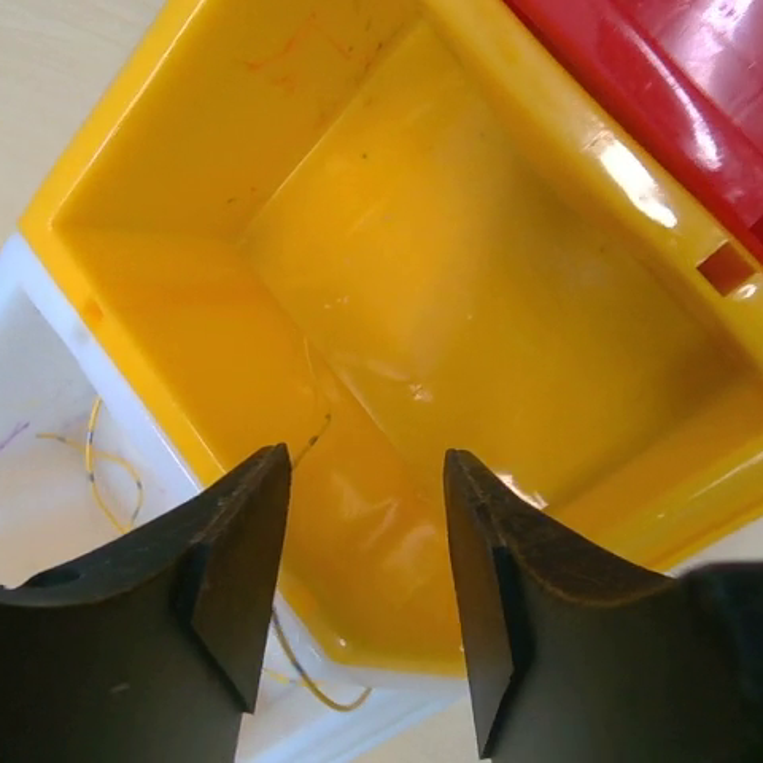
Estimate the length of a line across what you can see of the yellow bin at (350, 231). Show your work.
True span ≈ 12.0 cm
Edge pixels: (193, 467), (634, 145)
Span in the image = √((634 - 193)² + (467 - 145)²) = 546 px
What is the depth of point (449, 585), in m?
0.195
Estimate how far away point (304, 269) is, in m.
0.218
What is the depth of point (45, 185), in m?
0.159
